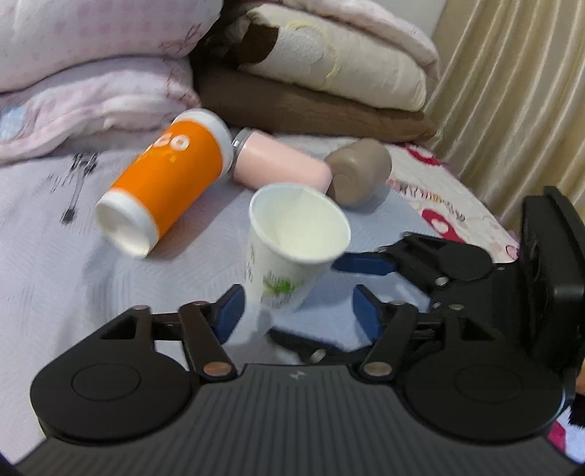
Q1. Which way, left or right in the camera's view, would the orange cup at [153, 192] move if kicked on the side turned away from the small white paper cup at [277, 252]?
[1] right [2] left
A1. 1

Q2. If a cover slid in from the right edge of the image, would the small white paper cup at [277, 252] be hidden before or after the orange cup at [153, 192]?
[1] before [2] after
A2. 1

